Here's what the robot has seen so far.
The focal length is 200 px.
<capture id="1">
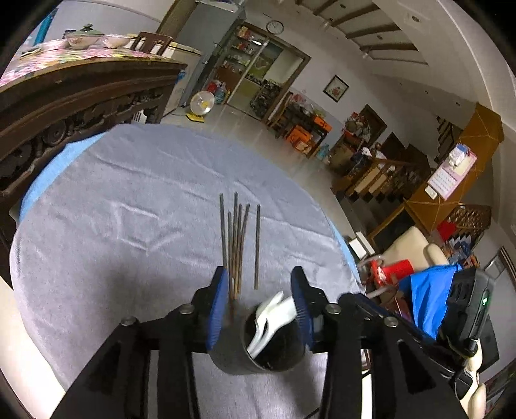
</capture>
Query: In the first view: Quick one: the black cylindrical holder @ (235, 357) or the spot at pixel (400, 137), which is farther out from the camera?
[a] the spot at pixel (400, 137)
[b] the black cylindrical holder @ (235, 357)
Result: [a] the spot at pixel (400, 137)
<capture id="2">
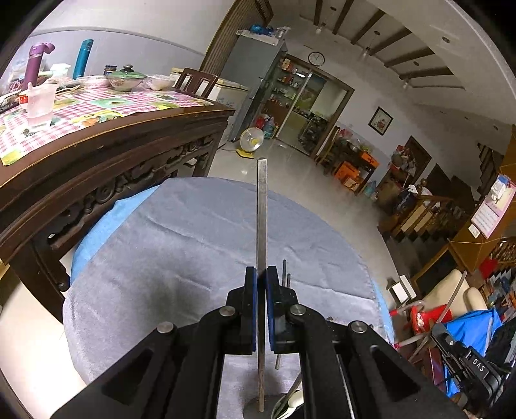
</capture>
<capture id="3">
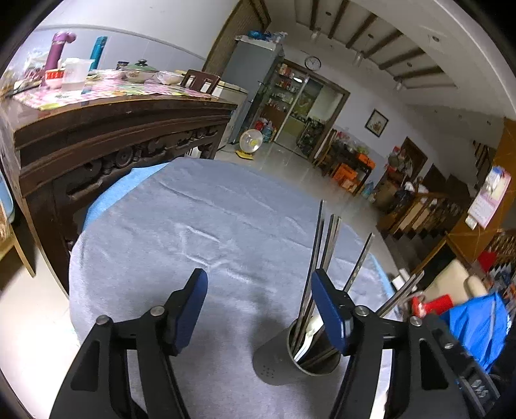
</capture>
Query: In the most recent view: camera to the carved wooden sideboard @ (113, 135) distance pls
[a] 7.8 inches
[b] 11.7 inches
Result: [b] 11.7 inches
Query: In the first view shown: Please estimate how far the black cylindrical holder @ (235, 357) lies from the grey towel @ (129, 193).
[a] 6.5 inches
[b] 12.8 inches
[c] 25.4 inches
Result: [b] 12.8 inches
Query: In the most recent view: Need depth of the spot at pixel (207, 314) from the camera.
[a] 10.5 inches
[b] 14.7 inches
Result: [a] 10.5 inches
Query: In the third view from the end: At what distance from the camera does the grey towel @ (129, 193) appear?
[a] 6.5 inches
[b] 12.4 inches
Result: [b] 12.4 inches
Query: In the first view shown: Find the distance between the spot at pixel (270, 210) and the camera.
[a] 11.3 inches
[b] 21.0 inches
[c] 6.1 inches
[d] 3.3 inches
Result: [b] 21.0 inches
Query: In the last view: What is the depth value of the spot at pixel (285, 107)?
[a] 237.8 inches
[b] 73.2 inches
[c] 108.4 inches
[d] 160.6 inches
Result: [d] 160.6 inches
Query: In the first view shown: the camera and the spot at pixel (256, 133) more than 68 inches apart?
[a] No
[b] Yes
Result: [b] Yes
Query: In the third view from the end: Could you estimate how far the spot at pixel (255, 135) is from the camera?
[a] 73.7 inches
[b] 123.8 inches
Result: [b] 123.8 inches
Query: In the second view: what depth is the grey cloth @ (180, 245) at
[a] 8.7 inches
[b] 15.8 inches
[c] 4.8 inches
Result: [b] 15.8 inches
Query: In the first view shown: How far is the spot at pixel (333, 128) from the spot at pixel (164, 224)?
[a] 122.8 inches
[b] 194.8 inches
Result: [b] 194.8 inches
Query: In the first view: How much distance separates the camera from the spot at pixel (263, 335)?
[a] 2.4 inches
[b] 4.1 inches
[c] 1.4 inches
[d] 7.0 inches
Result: [d] 7.0 inches
